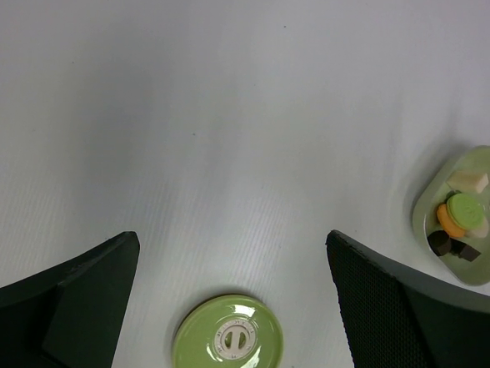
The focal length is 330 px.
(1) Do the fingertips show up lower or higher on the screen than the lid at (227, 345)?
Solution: higher
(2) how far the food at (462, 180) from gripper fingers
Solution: 35.9 cm
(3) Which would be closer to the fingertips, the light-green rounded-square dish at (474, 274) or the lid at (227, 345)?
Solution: the lid
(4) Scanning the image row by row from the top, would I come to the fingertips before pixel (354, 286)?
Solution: yes
